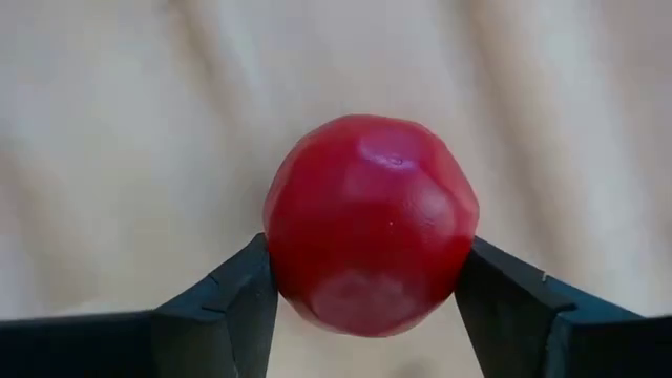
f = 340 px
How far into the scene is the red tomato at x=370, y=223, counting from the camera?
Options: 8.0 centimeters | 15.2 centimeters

8.0 centimeters

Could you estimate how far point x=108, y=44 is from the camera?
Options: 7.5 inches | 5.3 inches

5.3 inches

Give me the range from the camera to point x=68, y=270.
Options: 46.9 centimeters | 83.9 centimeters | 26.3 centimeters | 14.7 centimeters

14.7 centimeters

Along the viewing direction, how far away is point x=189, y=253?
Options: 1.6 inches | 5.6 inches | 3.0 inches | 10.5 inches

5.6 inches

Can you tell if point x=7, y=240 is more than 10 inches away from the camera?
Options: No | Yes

No

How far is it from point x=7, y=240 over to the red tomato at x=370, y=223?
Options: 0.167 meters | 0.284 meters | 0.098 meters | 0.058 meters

0.167 meters

